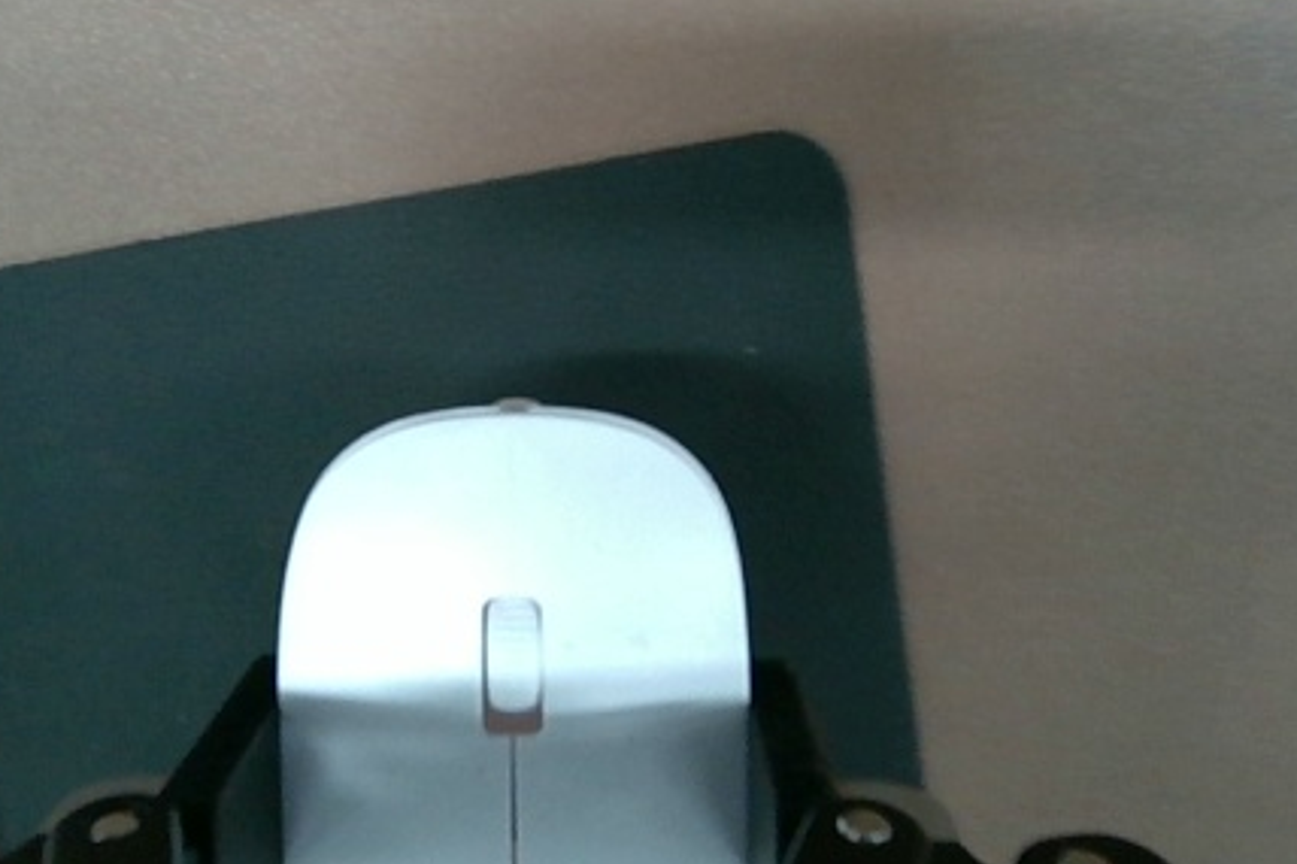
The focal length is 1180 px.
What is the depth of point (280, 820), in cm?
14.4
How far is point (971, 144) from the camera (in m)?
0.176
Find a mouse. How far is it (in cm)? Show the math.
Position in the image: (516, 710)
Edges: (283, 718), (750, 711)
Apparent size = √((750 − 283)² + (718 − 711)²) = 467 px
Real size ≈ 5.4 cm
Depth = focal length × real size / apparent size = 1180 × 5.4 / 467 = 13.6 cm
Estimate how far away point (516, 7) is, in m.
0.173
